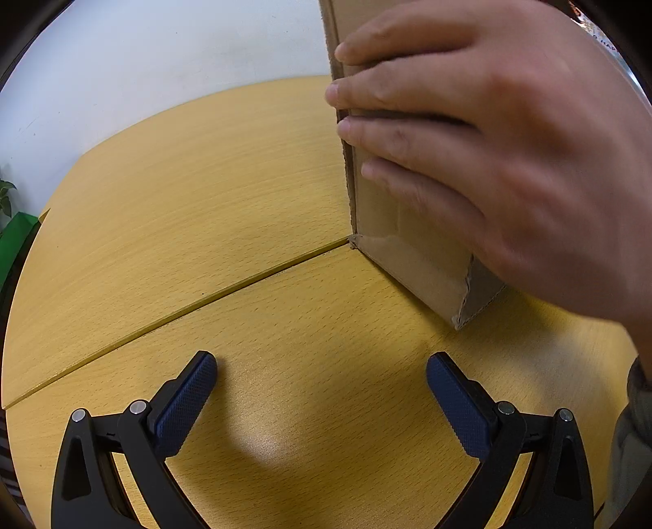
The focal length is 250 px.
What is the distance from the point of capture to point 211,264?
0.488 feet

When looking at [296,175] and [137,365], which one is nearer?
[137,365]

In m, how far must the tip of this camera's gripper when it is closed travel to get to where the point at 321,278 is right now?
0.04

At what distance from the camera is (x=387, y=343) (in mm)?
120

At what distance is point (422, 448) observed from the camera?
0.09 m

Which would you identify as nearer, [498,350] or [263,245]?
[498,350]

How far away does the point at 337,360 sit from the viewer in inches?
4.53

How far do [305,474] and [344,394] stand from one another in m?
0.04

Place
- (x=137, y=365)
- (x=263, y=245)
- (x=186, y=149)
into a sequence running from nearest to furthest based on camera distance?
(x=137, y=365), (x=263, y=245), (x=186, y=149)

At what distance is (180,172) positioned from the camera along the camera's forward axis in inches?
8.92

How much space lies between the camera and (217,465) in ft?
0.27

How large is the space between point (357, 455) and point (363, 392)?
0.03 m

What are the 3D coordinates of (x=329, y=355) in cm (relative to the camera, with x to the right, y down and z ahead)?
(0.3, 3.6, 11.7)

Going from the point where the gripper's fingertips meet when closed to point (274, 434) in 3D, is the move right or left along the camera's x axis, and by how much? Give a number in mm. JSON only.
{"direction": "left", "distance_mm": 21}

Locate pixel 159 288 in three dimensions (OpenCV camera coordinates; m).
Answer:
(-0.105, 0.005, 0.138)

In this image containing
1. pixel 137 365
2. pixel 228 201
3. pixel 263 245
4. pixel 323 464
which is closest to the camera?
pixel 323 464

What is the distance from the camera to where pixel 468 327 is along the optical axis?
0.403 ft

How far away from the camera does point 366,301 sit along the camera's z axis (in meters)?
0.13

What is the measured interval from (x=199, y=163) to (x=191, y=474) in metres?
0.28

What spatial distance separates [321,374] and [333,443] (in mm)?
33

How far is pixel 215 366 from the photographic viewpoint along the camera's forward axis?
4.21 inches

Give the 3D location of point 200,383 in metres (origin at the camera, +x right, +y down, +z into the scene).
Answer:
(-0.051, 0.044, 0.090)

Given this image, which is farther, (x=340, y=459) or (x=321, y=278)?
(x=321, y=278)

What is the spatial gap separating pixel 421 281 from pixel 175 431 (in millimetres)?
121

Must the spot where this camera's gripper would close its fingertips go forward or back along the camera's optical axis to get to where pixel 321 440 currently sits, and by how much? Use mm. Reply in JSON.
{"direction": "back", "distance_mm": 38}

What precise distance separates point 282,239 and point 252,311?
0.05m

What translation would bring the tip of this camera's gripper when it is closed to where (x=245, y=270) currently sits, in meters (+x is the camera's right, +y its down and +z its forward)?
(-0.046, -0.041, 0.015)
